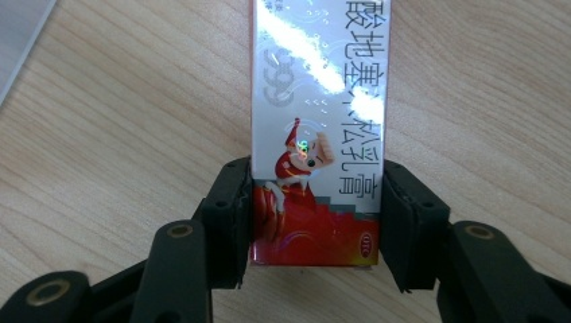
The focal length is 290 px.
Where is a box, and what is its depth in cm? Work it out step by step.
Location: (319, 49)
Edges: (252, 131), (382, 133)
Size in the image = sqrt((382 - 252)^2 + (133 - 131)^2) = 130 px
Real size: about 3.7 cm
Depth = focal length * real size / size in the image = 290 * 3.7 / 130 = 8.3 cm
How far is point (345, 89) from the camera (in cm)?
8.1
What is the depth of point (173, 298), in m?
0.05
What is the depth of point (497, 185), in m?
0.11
